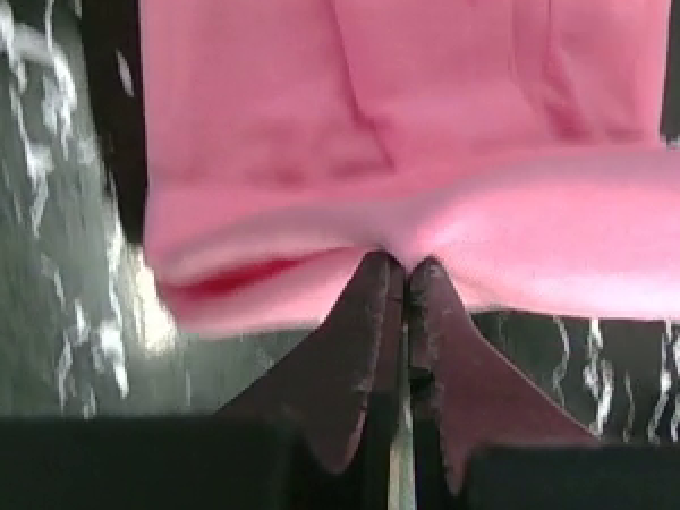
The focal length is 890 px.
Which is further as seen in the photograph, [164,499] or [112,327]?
[112,327]

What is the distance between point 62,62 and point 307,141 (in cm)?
8.6

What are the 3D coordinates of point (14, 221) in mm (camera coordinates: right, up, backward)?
(-105, 12, -296)

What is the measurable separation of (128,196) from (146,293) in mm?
37

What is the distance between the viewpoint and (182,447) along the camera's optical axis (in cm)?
4.3

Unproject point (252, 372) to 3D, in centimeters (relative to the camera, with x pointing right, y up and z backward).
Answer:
(-0.9, -1.2, -9.4)

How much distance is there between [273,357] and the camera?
98mm

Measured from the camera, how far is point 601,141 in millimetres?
356

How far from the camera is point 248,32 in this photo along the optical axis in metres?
0.300

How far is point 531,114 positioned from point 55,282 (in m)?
0.186

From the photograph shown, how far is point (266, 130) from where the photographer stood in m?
0.311

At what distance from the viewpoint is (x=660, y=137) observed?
39.4cm

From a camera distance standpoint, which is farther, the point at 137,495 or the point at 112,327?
the point at 112,327

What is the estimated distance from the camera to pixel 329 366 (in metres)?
0.099

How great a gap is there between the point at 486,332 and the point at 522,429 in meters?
0.023

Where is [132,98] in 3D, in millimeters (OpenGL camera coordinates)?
(-68, 52, -296)

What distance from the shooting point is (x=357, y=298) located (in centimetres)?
12.3

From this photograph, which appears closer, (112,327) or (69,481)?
(69,481)

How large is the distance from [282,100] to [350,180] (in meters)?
0.038

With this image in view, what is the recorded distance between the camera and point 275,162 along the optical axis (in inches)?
12.38

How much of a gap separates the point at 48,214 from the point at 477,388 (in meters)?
0.236
